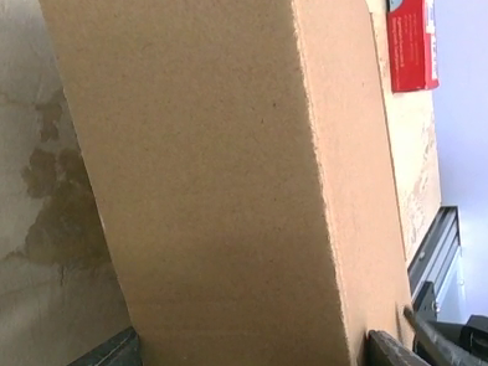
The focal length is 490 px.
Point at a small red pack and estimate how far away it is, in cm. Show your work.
Pixel: (404, 25)
Edges: (388, 23), (434, 21)
Span in pixels = sqrt((434 - 388)**2 + (23 - 21)**2) = 46 px
Actual span ~ 4.8 cm
Distance = focal length * actual span / span in pixels = 490 * 4.8 / 46 = 51.1 cm
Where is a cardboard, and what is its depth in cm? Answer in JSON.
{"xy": [224, 96], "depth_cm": 10.1}
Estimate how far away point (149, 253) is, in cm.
11.6
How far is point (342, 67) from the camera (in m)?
0.141
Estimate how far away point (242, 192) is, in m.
0.106
